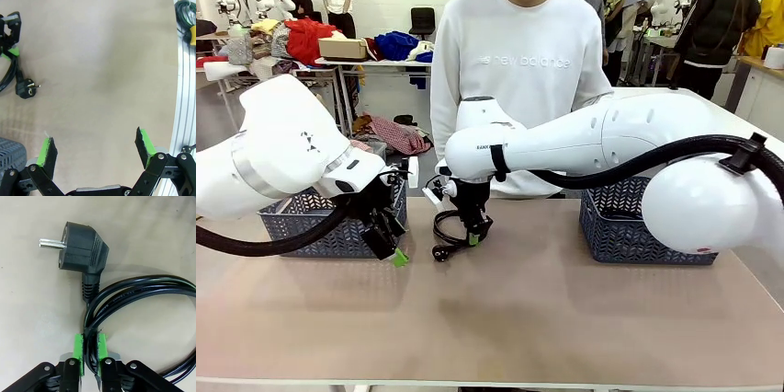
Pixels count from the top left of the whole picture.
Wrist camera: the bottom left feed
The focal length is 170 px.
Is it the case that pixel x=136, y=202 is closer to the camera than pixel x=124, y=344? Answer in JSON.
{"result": true}
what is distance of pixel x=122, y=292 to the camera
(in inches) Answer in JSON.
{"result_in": 5.8}
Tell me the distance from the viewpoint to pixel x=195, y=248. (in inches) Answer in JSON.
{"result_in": 5.8}
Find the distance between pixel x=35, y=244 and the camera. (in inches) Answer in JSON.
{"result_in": 5.6}
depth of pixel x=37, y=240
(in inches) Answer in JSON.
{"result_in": 5.5}
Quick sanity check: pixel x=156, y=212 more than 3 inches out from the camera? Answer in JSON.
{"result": true}
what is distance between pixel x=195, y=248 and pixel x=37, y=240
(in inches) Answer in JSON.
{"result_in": 6.2}
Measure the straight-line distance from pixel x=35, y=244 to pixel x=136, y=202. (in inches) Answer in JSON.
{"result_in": 4.0}
